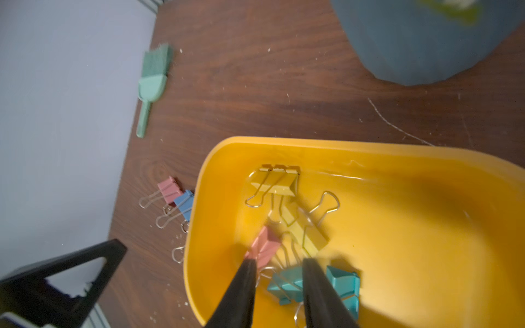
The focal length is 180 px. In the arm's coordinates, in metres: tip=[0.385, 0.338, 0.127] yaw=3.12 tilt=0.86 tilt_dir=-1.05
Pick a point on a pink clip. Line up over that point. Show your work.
Pink clip: at (265, 246)
Spot straight below the gripper: (321, 246)
Gap right in the picture ≈ -0.059 m
Gap up in the picture ≈ -0.005 m
Picture right, in the arm's axes = (cos(yaw), sin(yaw)) = (cos(3.12), sin(3.12)) = (-1.000, 0.022)
Picture up, in the arm's axes = (-sin(yaw), cos(yaw)) = (-0.022, -1.000)
Move = gap right · picture right + gap up · picture up = -0.059 · (-1.000, 0.022) + (-0.005) · (-0.022, -1.000) = (0.059, 0.004) m
Target = tip + move = (0.385, 0.338) + (0.059, 0.004) = (0.444, 0.342) m
Length of the move = √(0.059² + 0.004²) = 0.059 m
Lined up before the move (within 0.02 m)? 0.059 ≥ 0.02, so no
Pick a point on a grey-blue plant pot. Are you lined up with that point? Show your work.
Grey-blue plant pot: at (414, 47)
Spot straight below the gripper: (321, 246)
Gap right in the picture ≈ 0.077 m
Gap up in the picture ≈ 0.112 m
Picture right, in the arm's axes = (cos(yaw), sin(yaw)) = (cos(3.12), sin(3.12)) = (-1.000, 0.022)
Picture up, in the arm's axes = (-sin(yaw), cos(yaw)) = (-0.022, -1.000)
Move = gap right · picture right + gap up · picture up = 0.077 · (-1.000, 0.022) + 0.112 · (-0.022, -1.000) = (-0.079, -0.110) m
Target = tip + move = (0.385, 0.338) + (-0.079, -0.110) = (0.306, 0.228) m
Length of the move = √((-0.079)² + (-0.110)²) = 0.135 m
Lined up (within 0.02 m)? 0.135 ≥ 0.02, so no
